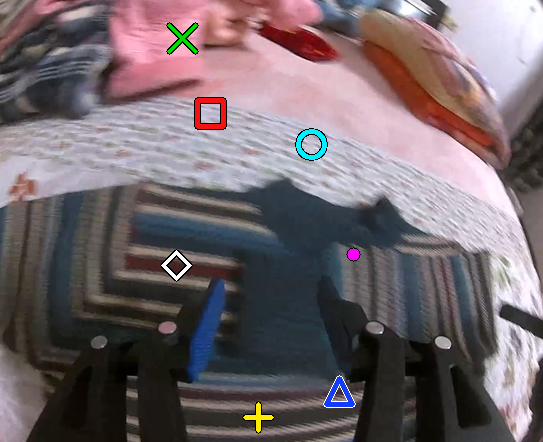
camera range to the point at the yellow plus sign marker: 5.6 in
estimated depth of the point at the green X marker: 11.4 in
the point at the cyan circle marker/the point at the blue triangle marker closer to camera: the point at the blue triangle marker
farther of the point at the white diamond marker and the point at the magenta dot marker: the point at the magenta dot marker
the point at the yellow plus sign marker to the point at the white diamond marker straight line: 5.7 in
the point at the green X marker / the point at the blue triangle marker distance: 20.0 in
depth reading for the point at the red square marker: 12.0 in
